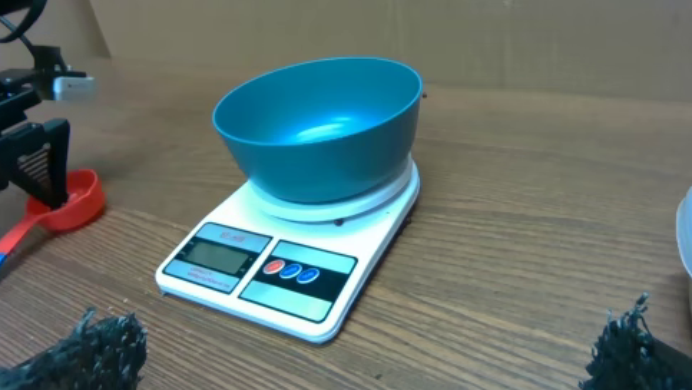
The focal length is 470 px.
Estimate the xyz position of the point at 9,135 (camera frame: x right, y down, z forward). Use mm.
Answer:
(-266, -47, 379)

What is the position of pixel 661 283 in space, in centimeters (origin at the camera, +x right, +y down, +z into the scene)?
(20.8, 5.8, 29.5)

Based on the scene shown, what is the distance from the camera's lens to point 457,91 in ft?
1.98

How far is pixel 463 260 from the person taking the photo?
342 mm

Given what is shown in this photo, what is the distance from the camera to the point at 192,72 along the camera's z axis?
834 mm

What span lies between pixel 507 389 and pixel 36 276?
0.38 m

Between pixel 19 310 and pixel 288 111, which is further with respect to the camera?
pixel 288 111

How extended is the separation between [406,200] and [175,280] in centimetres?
18.4

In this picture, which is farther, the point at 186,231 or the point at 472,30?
the point at 472,30

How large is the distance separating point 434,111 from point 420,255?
0.860ft

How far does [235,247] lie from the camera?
0.36 m

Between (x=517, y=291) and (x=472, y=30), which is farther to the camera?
(x=472, y=30)

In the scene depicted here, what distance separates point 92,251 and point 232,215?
0.14 metres

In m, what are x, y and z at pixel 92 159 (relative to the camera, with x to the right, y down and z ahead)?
(-0.308, -0.043, 0.581)

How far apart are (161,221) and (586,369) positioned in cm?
36.7

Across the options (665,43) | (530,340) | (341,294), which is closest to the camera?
(530,340)

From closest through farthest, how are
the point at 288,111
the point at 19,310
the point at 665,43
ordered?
the point at 19,310, the point at 288,111, the point at 665,43

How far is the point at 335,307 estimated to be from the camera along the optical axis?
0.30 m

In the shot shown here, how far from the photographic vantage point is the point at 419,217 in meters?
0.39

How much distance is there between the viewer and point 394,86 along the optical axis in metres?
0.41

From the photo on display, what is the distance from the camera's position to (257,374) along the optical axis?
28.8 centimetres

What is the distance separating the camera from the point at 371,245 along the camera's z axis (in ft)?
1.11

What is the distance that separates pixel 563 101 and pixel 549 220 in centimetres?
24.3
